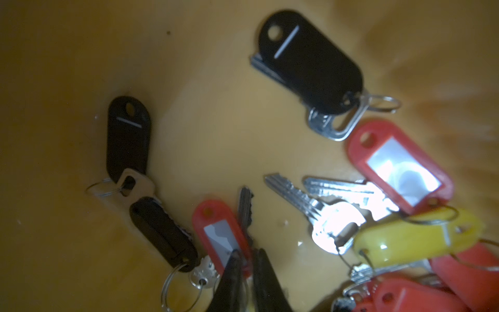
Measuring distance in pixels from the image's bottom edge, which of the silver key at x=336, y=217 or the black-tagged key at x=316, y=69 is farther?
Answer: The black-tagged key
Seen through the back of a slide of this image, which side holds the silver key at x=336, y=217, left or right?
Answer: Left
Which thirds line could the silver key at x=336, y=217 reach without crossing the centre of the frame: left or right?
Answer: Right
